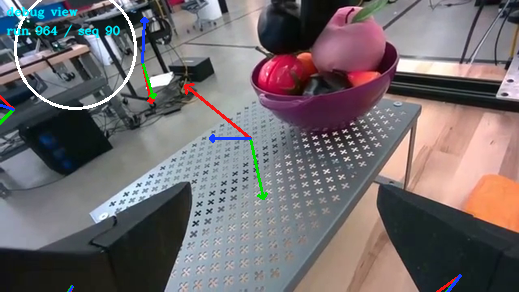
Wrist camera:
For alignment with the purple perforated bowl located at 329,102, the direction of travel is right.
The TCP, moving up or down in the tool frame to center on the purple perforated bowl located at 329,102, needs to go 0.015 m up.
